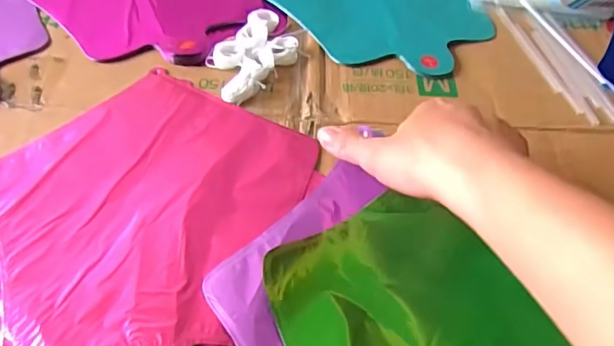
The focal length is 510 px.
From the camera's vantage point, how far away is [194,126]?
40.5 cm

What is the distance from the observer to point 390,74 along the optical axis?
17.82 inches

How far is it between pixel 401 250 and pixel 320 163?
0.088m

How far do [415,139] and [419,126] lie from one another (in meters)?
0.014

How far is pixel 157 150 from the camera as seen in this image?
39.0cm

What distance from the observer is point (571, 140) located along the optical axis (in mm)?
412

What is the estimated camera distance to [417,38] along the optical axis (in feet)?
1.571

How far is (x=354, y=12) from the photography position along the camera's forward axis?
50.2cm

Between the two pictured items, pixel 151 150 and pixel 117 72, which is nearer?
pixel 151 150

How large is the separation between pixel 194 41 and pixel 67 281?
0.793 feet

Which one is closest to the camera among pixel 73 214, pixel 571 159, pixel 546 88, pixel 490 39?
pixel 73 214

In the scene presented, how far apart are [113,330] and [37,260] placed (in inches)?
3.10

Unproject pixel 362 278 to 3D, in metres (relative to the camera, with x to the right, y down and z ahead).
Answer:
(0.037, 0.070, 0.339)

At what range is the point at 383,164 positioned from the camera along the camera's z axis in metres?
0.311

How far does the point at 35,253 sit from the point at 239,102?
190 millimetres

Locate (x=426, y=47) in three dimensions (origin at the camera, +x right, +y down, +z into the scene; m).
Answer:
(0.109, -0.115, 0.471)

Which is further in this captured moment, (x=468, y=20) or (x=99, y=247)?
(x=468, y=20)

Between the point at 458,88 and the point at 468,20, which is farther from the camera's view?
the point at 468,20

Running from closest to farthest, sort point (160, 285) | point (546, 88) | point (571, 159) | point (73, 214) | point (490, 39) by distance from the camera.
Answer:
point (160, 285) → point (73, 214) → point (571, 159) → point (546, 88) → point (490, 39)

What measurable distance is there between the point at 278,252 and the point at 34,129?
0.754ft

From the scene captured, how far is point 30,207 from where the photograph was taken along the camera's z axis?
0.359m

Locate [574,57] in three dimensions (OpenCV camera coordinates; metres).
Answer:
(0.238, -0.103, 0.464)

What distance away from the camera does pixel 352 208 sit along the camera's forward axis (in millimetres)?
367
